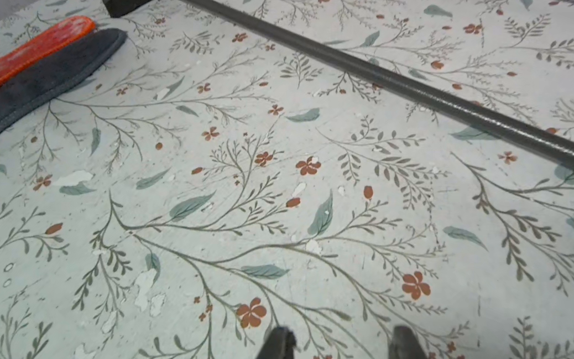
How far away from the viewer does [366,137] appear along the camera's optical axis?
0.27m

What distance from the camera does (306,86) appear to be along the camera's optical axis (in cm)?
32.1

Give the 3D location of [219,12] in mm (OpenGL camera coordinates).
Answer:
(-74, 177, -418)

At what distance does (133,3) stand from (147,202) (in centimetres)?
33.3

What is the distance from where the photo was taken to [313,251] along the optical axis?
0.23m

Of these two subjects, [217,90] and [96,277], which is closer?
[96,277]

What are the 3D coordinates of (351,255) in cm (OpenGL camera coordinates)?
(3.9, -4.0, -21.7)

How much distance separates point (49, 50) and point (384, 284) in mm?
457

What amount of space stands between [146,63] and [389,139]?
0.28 m

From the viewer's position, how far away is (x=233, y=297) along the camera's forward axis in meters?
0.22

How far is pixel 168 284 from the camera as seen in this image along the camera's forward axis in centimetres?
23.9

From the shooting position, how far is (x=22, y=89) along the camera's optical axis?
410 mm

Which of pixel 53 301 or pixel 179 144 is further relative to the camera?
pixel 179 144

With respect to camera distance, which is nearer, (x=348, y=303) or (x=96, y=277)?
(x=348, y=303)

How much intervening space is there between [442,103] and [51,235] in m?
0.29

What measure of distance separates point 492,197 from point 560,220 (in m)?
0.04

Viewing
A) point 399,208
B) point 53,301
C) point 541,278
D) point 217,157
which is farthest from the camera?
point 217,157

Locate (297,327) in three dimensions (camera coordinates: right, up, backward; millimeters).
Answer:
(7, -70, -202)

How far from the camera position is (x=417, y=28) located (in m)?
0.34

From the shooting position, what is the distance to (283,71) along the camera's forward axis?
343mm

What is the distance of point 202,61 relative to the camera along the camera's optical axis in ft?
1.26

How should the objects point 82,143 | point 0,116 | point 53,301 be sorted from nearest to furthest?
point 53,301, point 82,143, point 0,116

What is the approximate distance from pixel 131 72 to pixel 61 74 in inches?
2.79
